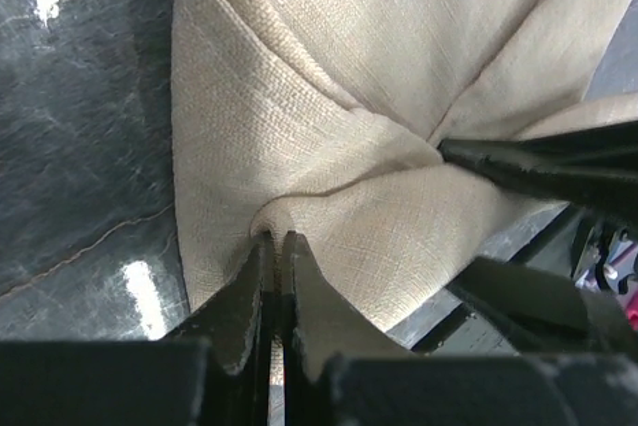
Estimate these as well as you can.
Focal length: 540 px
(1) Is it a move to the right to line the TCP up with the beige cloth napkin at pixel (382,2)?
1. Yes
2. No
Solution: 1
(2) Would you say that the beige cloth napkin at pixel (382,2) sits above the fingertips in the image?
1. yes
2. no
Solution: 1
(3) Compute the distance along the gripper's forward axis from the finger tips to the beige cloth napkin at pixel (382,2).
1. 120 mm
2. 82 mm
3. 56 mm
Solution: 3
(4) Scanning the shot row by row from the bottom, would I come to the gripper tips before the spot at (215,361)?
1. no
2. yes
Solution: 1
